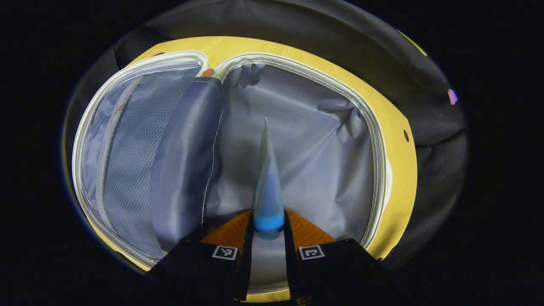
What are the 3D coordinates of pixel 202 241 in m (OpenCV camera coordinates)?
(-0.049, 0.071, 0.068)

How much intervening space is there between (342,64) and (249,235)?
50.7cm

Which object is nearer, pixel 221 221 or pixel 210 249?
pixel 210 249

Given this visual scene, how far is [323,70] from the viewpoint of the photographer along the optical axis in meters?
0.261

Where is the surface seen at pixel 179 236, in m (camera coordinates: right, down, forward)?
(-0.067, 0.067, 0.062)

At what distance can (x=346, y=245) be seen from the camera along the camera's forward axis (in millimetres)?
58

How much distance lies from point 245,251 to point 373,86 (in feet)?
1.934

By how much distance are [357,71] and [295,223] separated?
504mm

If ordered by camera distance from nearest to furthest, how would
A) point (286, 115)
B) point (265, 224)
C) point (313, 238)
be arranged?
point (313, 238) < point (265, 224) < point (286, 115)

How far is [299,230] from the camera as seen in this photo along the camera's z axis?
0.095 metres

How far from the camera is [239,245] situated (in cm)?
7.2

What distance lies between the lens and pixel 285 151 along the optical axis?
0.179 metres

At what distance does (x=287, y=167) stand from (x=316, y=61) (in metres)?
0.326

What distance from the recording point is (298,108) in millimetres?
195

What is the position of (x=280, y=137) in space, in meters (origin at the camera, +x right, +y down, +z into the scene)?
(0.012, -0.026, 0.181)

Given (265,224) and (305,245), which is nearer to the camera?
(305,245)

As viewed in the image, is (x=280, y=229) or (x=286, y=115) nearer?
(x=280, y=229)

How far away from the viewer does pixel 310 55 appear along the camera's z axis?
0.262 m

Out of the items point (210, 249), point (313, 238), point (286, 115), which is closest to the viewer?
point (210, 249)

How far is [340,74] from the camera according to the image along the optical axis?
275mm

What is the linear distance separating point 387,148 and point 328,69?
11.37 inches

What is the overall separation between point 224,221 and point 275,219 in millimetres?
69

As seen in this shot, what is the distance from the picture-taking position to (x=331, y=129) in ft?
0.656
